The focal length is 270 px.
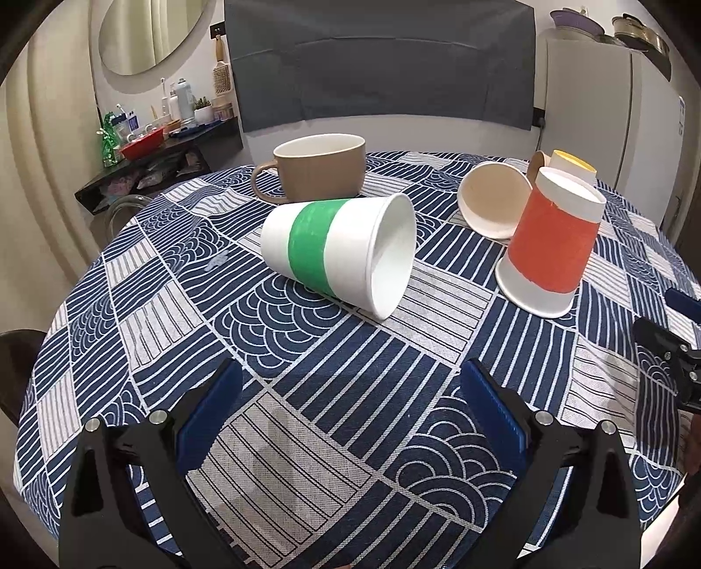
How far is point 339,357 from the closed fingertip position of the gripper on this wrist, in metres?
0.03

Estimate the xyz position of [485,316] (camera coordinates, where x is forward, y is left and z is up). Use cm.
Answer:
(16.9, -9.4, -2.0)

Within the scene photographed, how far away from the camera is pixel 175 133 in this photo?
68.2cm

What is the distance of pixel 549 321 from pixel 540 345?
0.03m

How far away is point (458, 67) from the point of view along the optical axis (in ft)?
2.21

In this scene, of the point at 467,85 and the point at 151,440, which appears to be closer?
the point at 151,440

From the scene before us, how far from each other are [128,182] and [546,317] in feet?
3.59

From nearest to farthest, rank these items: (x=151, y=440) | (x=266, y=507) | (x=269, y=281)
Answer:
(x=151, y=440) < (x=266, y=507) < (x=269, y=281)

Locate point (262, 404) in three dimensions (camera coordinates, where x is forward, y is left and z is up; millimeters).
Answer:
(133, 48, -65)

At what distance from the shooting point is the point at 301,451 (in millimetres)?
113

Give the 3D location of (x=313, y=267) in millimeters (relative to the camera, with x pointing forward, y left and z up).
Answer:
(156, 21, 11)

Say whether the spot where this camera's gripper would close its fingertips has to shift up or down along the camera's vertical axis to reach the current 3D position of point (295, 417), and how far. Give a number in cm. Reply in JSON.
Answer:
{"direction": "down", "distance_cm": 3.4}

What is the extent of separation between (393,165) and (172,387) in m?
0.40

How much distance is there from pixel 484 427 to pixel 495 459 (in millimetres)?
47

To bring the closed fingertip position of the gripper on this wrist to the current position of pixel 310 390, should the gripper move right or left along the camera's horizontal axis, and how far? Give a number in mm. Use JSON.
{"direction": "left", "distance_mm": 21}

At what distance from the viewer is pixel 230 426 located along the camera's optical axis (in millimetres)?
122

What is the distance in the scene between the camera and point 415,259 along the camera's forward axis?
0.713 feet

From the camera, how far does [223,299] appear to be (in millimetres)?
194

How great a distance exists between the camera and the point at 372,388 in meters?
0.14

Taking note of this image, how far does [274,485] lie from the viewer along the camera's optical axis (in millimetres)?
100

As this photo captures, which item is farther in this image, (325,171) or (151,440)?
(325,171)

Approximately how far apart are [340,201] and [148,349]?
17.5 centimetres

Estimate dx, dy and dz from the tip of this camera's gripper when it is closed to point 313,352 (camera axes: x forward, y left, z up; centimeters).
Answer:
(2.8, 2.2, -0.5)

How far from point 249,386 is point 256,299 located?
0.07 m

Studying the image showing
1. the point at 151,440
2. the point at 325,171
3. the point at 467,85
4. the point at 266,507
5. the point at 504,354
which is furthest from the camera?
the point at 467,85

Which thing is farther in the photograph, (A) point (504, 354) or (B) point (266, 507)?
(A) point (504, 354)

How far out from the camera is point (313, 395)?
0.14m
